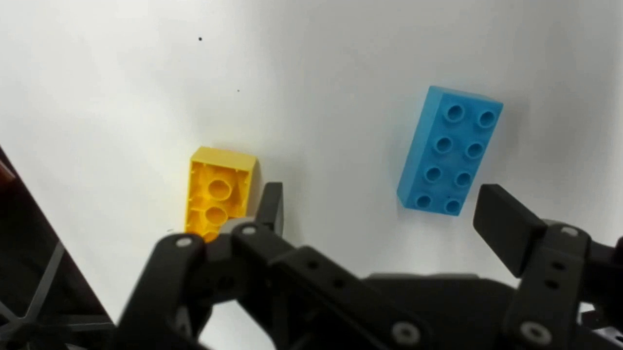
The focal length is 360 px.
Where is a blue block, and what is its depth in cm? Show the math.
Position in the image: (450, 155)
Endpoints: (429, 212), (467, 94)
Size in pixels = √((467 - 429)² + (212 - 94)²) = 124 px
Real size ≈ 6.1 cm
Depth = focal length · real size / size in pixels = 360 · 6.1 / 124 = 17.7 cm
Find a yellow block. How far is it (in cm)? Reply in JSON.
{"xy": [221, 190], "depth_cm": 19.0}
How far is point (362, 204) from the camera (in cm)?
21.5
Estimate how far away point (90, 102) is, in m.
0.190
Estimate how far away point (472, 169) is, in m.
0.178
